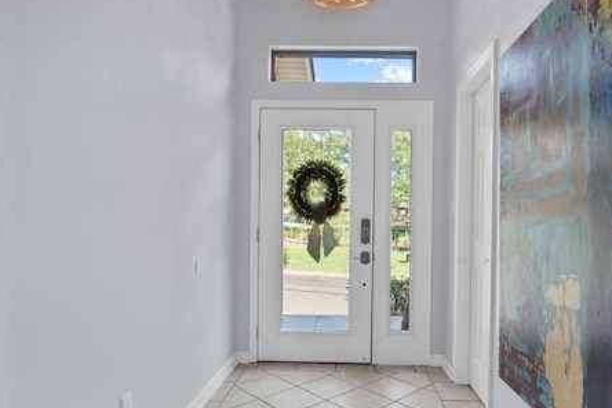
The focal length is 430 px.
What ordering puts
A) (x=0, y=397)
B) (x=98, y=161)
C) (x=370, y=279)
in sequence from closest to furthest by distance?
(x=0, y=397) < (x=98, y=161) < (x=370, y=279)

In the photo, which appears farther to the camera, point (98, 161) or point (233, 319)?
point (233, 319)

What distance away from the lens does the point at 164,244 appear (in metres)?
2.29

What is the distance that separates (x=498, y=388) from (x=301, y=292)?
5.88 ft

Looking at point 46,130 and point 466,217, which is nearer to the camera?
point 46,130

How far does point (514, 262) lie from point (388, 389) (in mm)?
1540

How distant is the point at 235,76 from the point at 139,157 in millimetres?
1801

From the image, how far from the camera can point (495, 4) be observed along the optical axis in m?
2.35

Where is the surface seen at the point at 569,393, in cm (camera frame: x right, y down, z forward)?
(92, 66, 140)

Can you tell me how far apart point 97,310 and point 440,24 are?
3243 mm

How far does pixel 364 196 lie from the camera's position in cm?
354

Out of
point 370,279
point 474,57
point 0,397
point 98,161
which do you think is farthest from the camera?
point 370,279

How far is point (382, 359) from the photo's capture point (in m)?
3.49

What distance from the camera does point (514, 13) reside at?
6.75 ft

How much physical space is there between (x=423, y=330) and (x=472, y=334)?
1.67 feet

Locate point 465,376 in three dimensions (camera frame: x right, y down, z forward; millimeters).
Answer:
(1172, 1272, 3038)

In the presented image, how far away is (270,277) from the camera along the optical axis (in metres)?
3.63

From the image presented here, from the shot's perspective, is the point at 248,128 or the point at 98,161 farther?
the point at 248,128

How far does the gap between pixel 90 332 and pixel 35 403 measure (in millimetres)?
316

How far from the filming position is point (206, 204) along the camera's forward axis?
9.60ft

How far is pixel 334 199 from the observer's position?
141 inches

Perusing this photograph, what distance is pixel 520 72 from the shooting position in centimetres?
191

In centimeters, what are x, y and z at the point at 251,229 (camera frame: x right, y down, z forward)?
(-44, 22, 364)
